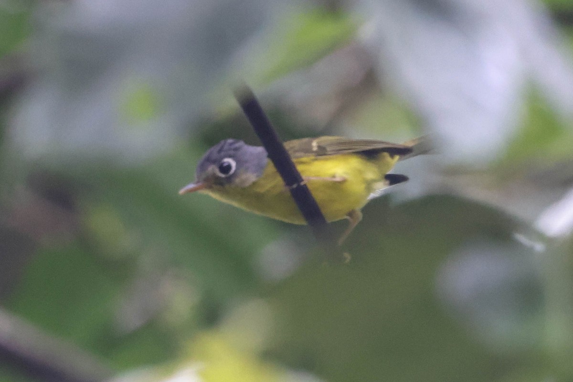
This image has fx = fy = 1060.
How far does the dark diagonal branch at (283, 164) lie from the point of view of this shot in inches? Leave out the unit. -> 14.4
